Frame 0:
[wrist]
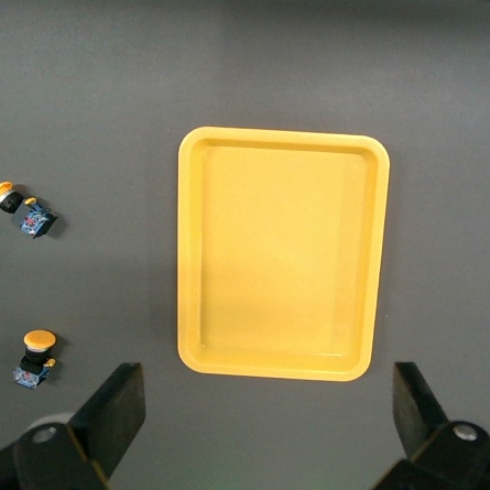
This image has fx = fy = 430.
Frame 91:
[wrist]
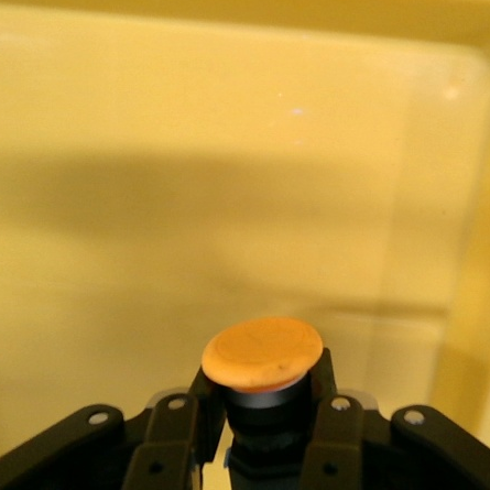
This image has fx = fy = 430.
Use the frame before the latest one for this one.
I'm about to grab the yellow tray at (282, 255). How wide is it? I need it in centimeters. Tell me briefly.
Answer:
The yellow tray at (282, 255) has a width of 26.6 centimeters.
